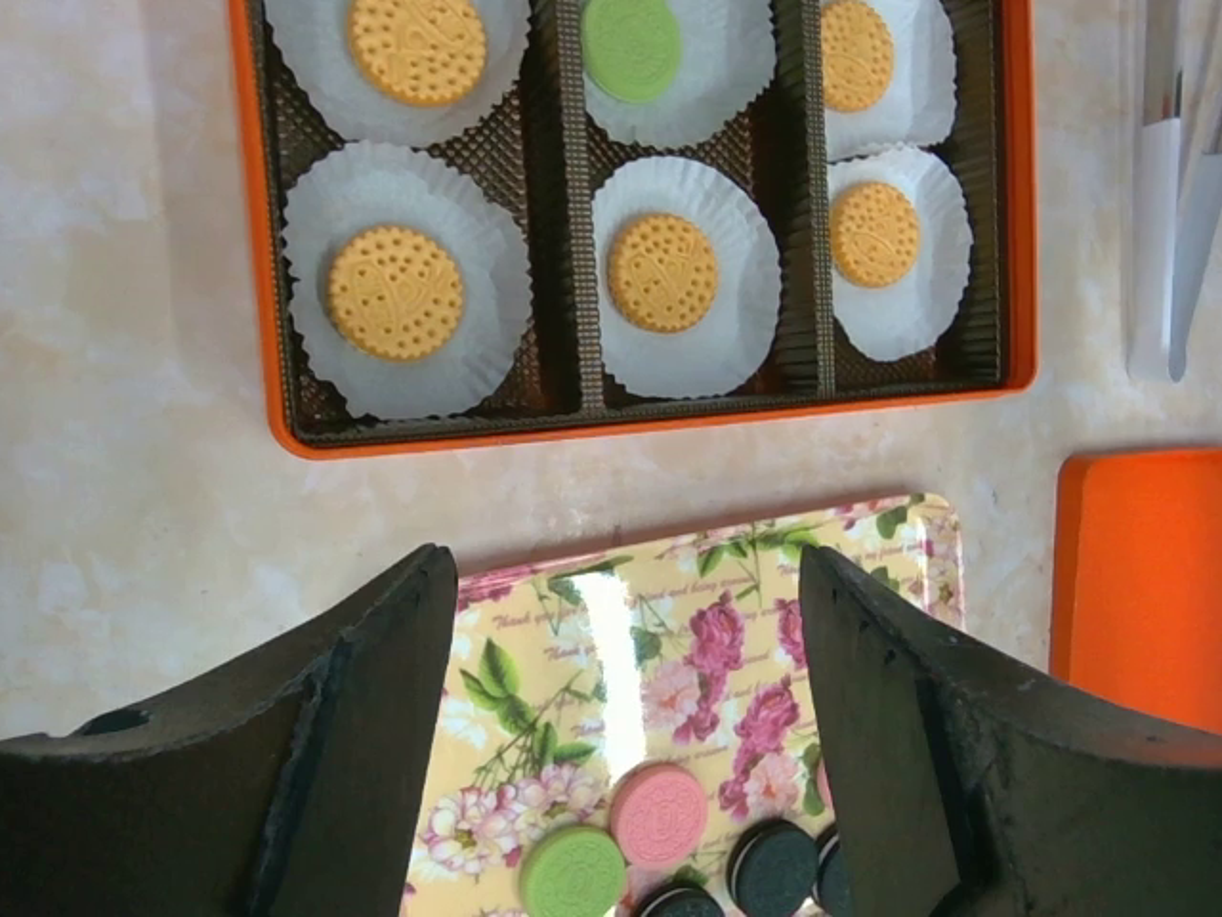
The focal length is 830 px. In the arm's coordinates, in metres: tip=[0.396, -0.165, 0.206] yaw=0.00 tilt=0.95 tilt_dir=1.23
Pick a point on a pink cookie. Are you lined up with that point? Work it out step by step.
Pink cookie: pixel (659, 810)
Where the gripper would land if lowered straight down: (421, 509)
Error right in the image ≈ 0.101 m
Error up in the image ≈ -0.132 m
Image right, in the arm's axes = (cos(yaw), sin(yaw)) = (cos(0.00), sin(0.00)) = (1.000, 0.000)
Image up, in the arm's axes = (-sin(yaw), cos(yaw)) = (0.000, 1.000)
Move = error right × image right + error up × image up = 0.101 × (1.000, 0.000) + (-0.132) × (0.000, 1.000) = (0.101, -0.132) m
Target = tip + move = (0.396, -0.165) + (0.101, -0.132) = (0.497, -0.297) m
Length of the move = √(0.101² + (-0.132)²) = 0.166 m
Lined up (within 0.02 m)? 0.166 ≥ 0.02, so no
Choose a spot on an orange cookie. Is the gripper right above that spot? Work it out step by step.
Orange cookie: pixel (394, 272)
Where the gripper would land if lowered straight down: (421, 509)
Error right in the image ≈ -0.014 m
Error up in the image ≈ 0.086 m
Image right, in the arm's axes = (cos(yaw), sin(yaw)) = (cos(0.00), sin(0.00)) = (1.000, 0.000)
Image up, in the arm's axes = (-sin(yaw), cos(yaw)) = (0.000, 1.000)
Move = error right × image right + error up × image up = -0.014 × (1.000, 0.000) + 0.086 × (0.000, 1.000) = (-0.014, 0.086) m
Target = tip + move = (0.396, -0.165) + (-0.014, 0.086) = (0.382, -0.079) m
Length of the move = √((-0.014)² + 0.086²) = 0.087 m
Lined up (within 0.02 m)? 0.087 ≥ 0.02, so no
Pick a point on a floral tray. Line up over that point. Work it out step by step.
Floral tray: pixel (631, 663)
Where the gripper would land if lowered straight down: (421, 509)
Error right in the image ≈ 0.089 m
Error up in the image ≈ -0.068 m
Image right, in the arm's axes = (cos(yaw), sin(yaw)) = (cos(0.00), sin(0.00)) = (1.000, 0.000)
Image up, in the arm's axes = (-sin(yaw), cos(yaw)) = (0.000, 1.000)
Move = error right × image right + error up × image up = 0.089 × (1.000, 0.000) + (-0.068) × (0.000, 1.000) = (0.089, -0.068) m
Target = tip + move = (0.396, -0.165) + (0.089, -0.068) = (0.485, -0.233) m
Length of the move = √(0.089² + (-0.068)²) = 0.112 m
Already lined up (within 0.02 m)? 0.112 ≥ 0.02, so no
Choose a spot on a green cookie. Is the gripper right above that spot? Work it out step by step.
Green cookie: pixel (573, 874)
Where the gripper would land if lowered straight down: (421, 509)
Error right in the image ≈ 0.062 m
Error up in the image ≈ -0.152 m
Image right, in the arm's axes = (cos(yaw), sin(yaw)) = (cos(0.00), sin(0.00)) = (1.000, 0.000)
Image up, in the arm's axes = (-sin(yaw), cos(yaw)) = (0.000, 1.000)
Move = error right × image right + error up × image up = 0.062 × (1.000, 0.000) + (-0.152) × (0.000, 1.000) = (0.062, -0.152) m
Target = tip + move = (0.396, -0.165) + (0.062, -0.152) = (0.458, -0.317) m
Length of the move = √(0.062² + (-0.152)²) = 0.164 m
Lined up (within 0.02 m)? 0.164 ≥ 0.02, so no
